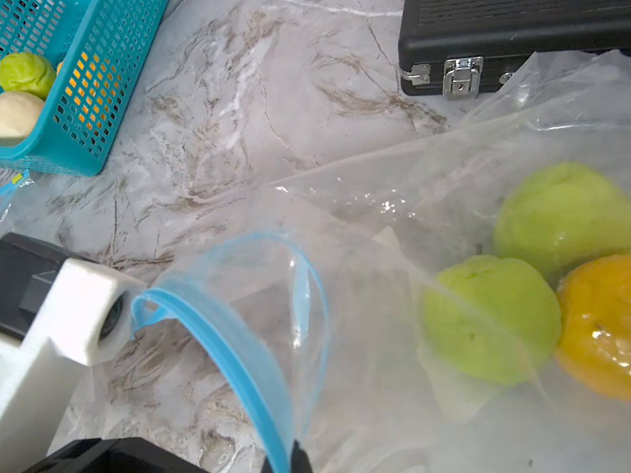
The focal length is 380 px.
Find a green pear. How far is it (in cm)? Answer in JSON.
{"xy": [569, 220], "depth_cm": 23.2}
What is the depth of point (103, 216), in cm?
44.2
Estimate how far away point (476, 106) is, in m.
0.331
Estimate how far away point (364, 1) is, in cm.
41.2
